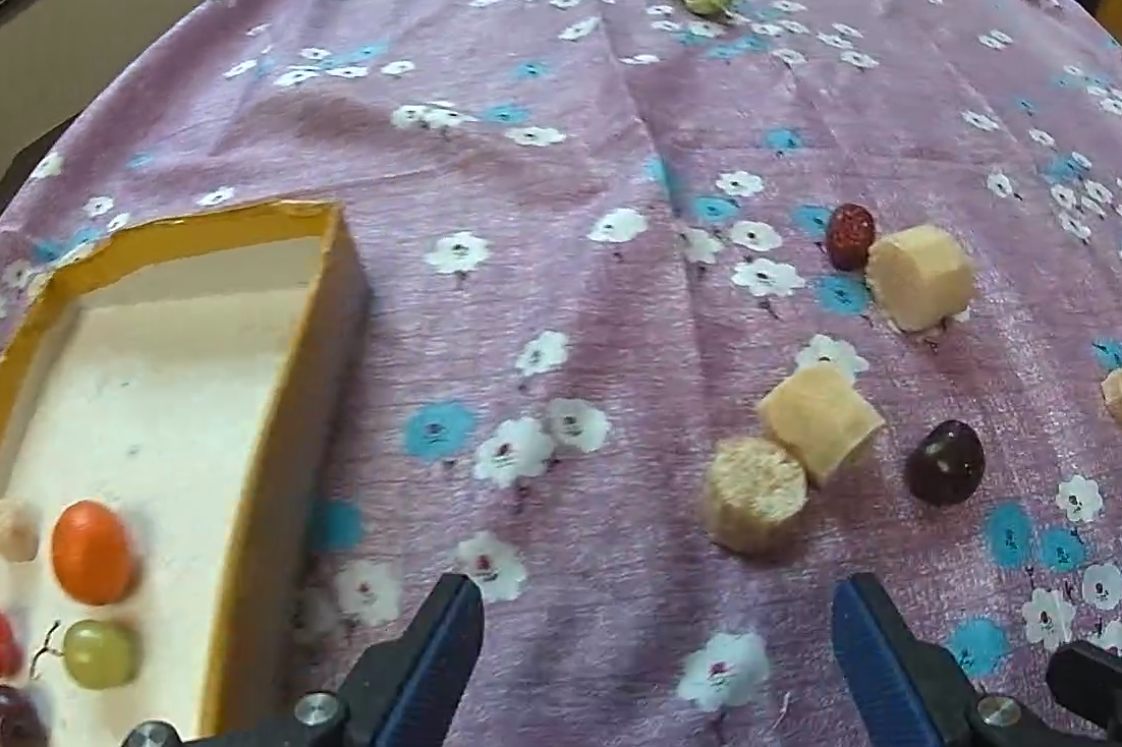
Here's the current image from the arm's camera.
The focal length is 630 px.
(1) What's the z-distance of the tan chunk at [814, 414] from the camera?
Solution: 0.180 m
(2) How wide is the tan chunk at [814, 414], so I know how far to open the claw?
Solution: 0.030 m
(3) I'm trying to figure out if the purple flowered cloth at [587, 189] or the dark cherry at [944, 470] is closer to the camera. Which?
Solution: the dark cherry
